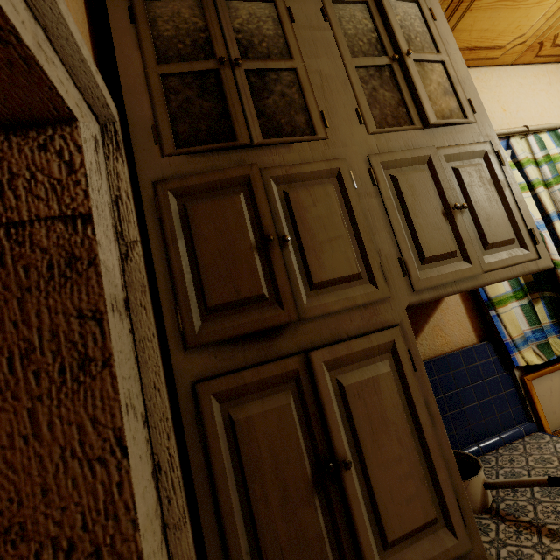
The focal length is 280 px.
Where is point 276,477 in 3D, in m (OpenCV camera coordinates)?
(-0.01, 0.48, 0.68)

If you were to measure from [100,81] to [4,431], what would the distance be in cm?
79

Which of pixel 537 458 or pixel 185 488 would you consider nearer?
pixel 185 488

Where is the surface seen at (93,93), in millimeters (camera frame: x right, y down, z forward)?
(-459, -459, 688)

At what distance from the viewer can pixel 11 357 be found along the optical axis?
1.64ft

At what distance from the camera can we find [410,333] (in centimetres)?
83

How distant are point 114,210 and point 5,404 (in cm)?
47

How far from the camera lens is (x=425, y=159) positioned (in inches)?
38.6

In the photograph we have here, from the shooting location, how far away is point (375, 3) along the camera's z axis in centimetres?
111

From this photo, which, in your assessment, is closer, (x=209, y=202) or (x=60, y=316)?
(x=60, y=316)

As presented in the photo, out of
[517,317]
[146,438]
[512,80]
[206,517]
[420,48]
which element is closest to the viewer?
[146,438]

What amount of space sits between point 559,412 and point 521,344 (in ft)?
1.21

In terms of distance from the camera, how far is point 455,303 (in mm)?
1460

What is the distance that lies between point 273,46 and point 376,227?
736mm

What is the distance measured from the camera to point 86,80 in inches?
25.7

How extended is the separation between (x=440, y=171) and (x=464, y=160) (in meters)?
0.16

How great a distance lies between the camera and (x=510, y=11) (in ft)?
5.05

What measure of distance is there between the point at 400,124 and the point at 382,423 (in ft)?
3.26

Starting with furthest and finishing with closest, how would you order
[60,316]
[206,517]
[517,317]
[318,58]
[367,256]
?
[517,317] > [318,58] > [367,256] > [206,517] > [60,316]

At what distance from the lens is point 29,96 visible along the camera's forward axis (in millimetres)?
538

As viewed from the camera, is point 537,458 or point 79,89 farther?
point 537,458

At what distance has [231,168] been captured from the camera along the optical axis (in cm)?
81

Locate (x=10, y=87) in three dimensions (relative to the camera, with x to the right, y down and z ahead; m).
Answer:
(-0.49, -0.35, 0.51)
